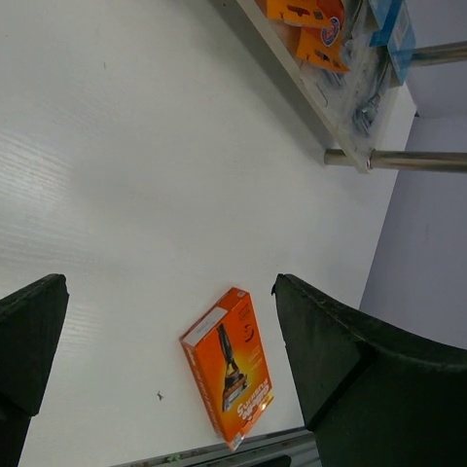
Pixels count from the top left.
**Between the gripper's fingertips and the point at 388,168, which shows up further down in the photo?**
The gripper's fingertips are further down in the photo.

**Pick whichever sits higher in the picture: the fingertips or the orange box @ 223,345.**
The fingertips are higher in the picture.

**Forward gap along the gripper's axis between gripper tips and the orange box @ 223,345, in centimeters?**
Roughly 9.5 centimeters.

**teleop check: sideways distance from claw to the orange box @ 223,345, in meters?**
0.049 meters right, roughly.

